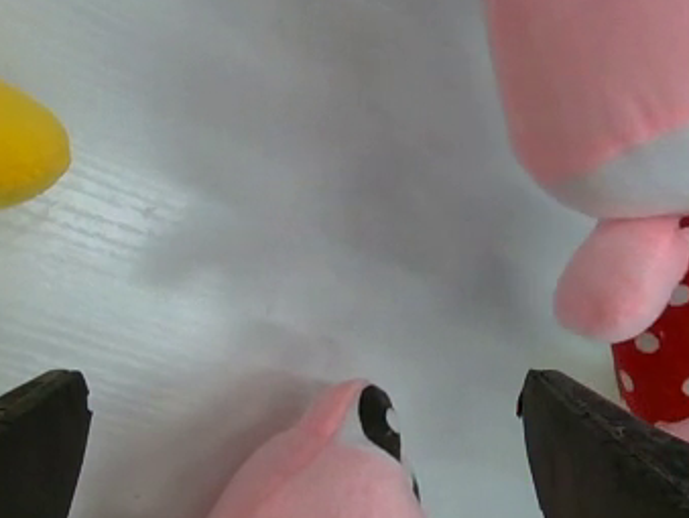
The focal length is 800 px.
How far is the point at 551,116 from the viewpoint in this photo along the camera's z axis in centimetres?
20.3

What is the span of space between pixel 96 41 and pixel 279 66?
0.071 meters

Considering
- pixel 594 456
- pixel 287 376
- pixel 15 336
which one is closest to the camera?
pixel 594 456

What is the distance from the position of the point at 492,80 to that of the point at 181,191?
17.0 cm

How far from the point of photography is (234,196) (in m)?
0.291

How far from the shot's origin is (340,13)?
0.318 metres

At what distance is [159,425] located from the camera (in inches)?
10.84

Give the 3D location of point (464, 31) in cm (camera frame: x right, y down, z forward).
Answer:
(5.4, -10.2, 36.2)

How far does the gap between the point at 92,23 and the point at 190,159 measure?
2.12 inches

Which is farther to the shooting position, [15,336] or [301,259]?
[301,259]

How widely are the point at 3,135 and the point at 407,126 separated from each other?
19.6 centimetres

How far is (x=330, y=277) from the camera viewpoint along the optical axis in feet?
1.054

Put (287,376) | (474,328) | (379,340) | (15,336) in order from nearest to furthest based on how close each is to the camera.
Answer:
(15,336)
(287,376)
(379,340)
(474,328)

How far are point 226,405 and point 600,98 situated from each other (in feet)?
0.565

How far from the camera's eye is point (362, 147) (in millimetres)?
328

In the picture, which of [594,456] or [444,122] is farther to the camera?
[444,122]

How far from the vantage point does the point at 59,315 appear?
252 mm

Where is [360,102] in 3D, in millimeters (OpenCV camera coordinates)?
(7, -63, 326)

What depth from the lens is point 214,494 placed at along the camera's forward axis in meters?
0.291

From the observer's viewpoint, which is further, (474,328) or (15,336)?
(474,328)

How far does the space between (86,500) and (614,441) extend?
206mm

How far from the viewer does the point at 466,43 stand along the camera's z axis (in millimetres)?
363

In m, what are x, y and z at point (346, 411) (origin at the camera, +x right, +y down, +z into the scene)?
(0.001, 0.052, 0.268)
